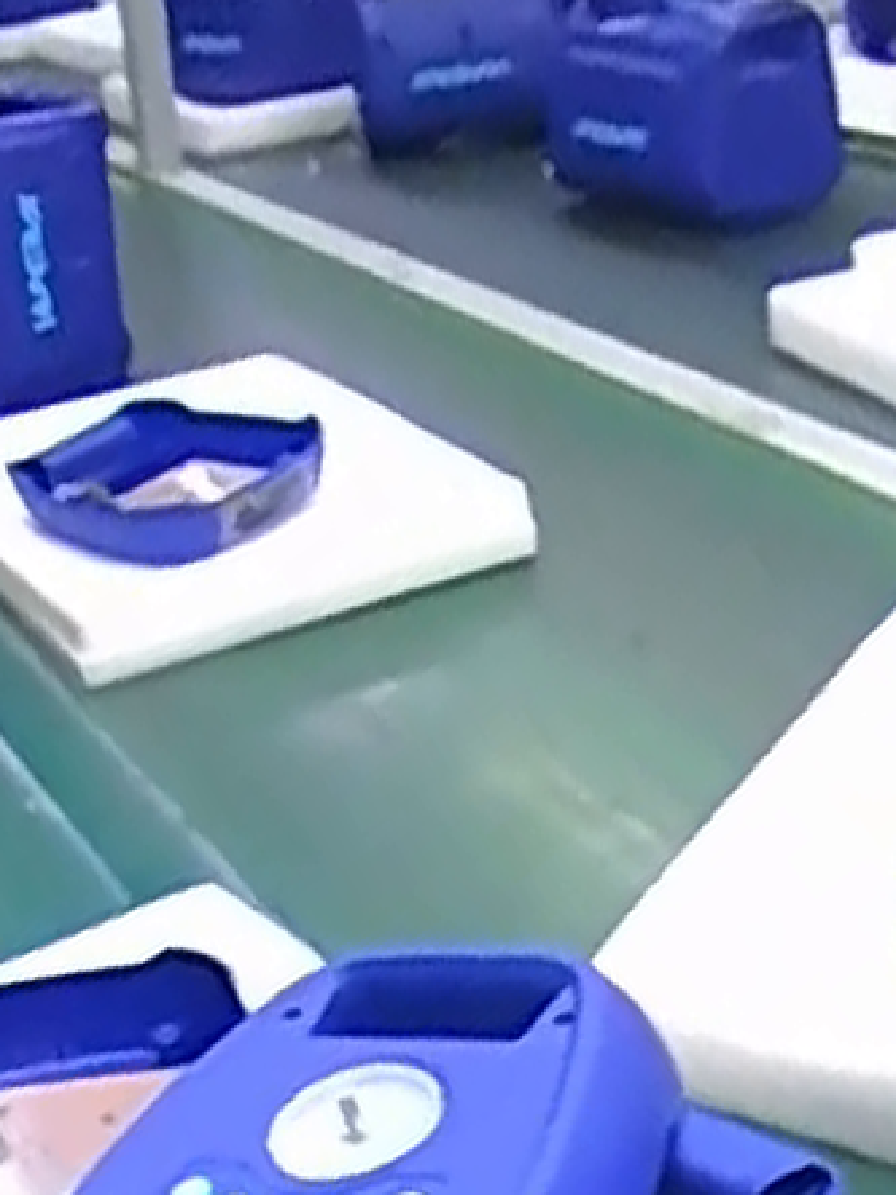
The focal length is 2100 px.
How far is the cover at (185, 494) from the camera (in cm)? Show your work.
Edges: (8, 466), (305, 504)
Physical span ≈ 18.5 cm
Apparent span = √((305 - 8)² + (504 - 466)²) = 299 px
Depth = focal length × physical span / apparent span = 2100 × 18.5 / 299 = 129.9 cm
